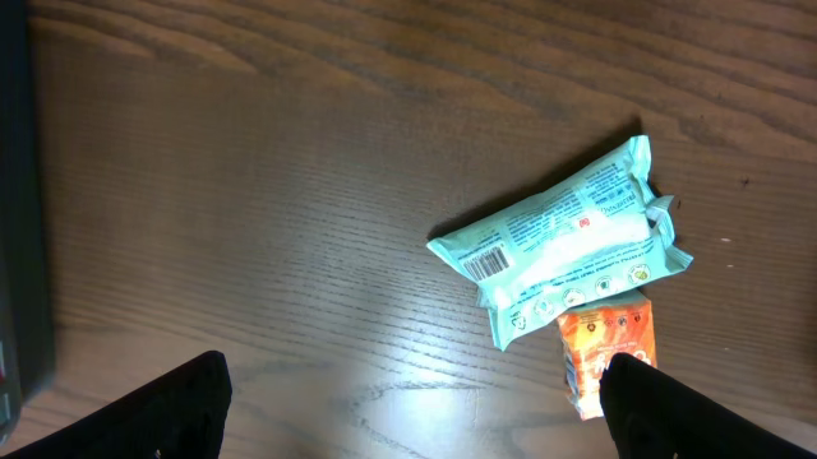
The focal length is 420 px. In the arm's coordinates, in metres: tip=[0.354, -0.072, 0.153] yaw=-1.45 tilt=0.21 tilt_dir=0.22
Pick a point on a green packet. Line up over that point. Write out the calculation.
Green packet: at (575, 246)
Going straight down, the gripper lands at: (415, 218)
Offset right in the picture ≈ 0.089 m
Offset up in the picture ≈ -0.009 m
Picture right, in the arm's axes = (cos(yaw), sin(yaw)) = (cos(-1.45), sin(-1.45)) = (0.121, -0.993)
Picture up, in the arm's axes = (-sin(yaw), cos(yaw)) = (0.993, 0.121)
Move = offset right * picture right + offset up * picture up = 0.089 * (0.121, -0.993) + (-0.009) * (0.993, 0.121) = (0.002, -0.089) m
Target = tip + move = (0.354, -0.072) + (0.002, -0.089) = (0.356, -0.161) m
Distance to move = sqrt(0.002^2 + (-0.089)^2) = 0.089 m
Already lined up (within 0.02 m)? 0.089 >= 0.02, so no
